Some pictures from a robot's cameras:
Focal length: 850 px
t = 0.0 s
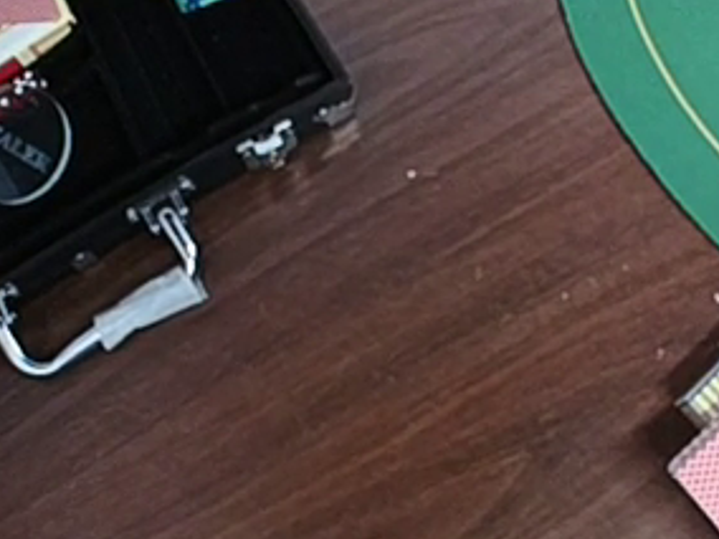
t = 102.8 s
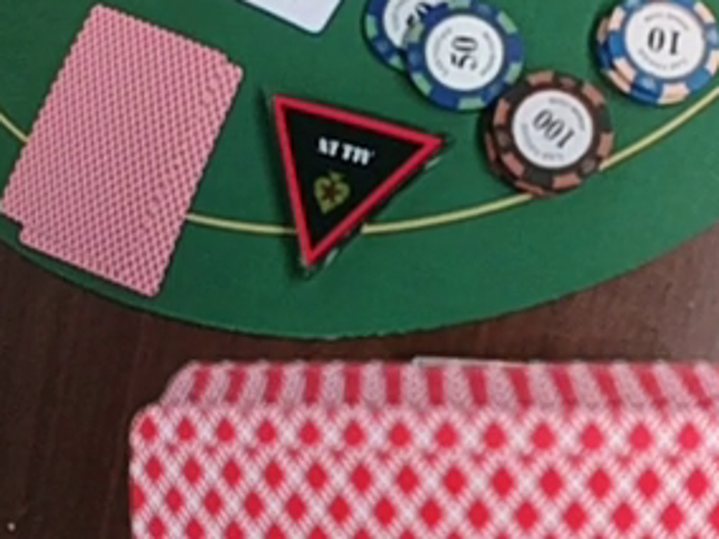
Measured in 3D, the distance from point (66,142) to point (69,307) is 62 millimetres.
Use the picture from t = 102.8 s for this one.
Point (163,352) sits 304 millimetres from the camera.
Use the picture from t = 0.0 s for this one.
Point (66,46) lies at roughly 419 millimetres from the camera.
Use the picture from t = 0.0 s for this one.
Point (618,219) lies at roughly 379 millimetres from the camera.
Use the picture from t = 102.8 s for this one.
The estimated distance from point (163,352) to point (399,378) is 241 millimetres.
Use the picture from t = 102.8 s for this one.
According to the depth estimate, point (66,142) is 313 millimetres from the camera.
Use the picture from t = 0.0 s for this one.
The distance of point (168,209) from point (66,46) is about 119 millimetres.
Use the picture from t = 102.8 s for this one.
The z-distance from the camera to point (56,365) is 311 millimetres.
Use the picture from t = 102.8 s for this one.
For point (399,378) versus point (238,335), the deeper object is point (238,335).
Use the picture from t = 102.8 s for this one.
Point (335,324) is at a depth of 292 millimetres.
